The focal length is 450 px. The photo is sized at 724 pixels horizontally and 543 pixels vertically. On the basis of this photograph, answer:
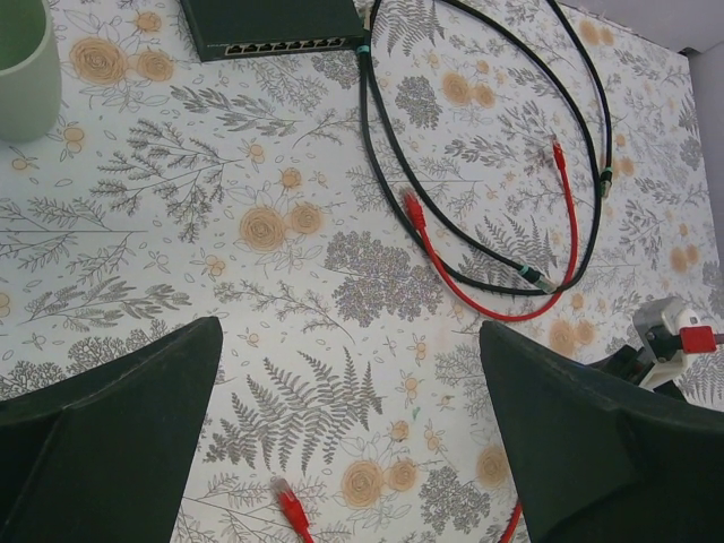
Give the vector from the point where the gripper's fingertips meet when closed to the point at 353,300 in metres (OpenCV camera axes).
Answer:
(0.002, 0.005, 0.259)

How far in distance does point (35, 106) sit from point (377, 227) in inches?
10.97

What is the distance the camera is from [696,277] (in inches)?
25.83

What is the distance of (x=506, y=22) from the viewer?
0.560 meters

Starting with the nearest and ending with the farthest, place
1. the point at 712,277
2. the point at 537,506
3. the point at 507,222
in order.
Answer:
the point at 537,506
the point at 507,222
the point at 712,277

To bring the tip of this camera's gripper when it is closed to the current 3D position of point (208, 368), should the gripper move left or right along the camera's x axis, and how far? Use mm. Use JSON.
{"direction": "left", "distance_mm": 44}

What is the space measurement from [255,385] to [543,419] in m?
0.292

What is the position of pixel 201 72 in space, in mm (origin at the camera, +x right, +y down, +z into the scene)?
(-131, -175, 381)

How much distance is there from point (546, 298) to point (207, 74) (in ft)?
1.399

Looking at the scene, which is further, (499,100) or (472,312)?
(499,100)

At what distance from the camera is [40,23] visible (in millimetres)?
251

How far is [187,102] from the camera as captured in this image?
14.62 inches

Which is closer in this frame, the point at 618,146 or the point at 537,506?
the point at 537,506

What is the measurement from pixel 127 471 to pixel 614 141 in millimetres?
711

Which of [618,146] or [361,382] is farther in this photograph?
[618,146]

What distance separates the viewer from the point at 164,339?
11.8 cm

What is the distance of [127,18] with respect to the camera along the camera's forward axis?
14.21 inches

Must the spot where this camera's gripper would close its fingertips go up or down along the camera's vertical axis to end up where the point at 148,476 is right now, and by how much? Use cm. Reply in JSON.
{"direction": "down", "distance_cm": 2.7}

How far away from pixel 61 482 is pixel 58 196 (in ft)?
1.036

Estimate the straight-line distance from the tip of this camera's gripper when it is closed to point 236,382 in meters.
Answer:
0.234

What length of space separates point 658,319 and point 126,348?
1.290ft

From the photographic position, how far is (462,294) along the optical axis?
444mm

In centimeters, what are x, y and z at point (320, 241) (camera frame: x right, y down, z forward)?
(-2.9, -3.1, 40.4)

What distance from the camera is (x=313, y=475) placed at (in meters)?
0.369

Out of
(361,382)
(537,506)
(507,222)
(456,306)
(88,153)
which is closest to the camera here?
(537,506)

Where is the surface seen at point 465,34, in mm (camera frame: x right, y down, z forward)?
(134, -288, 525)

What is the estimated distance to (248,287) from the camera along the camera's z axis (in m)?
0.369
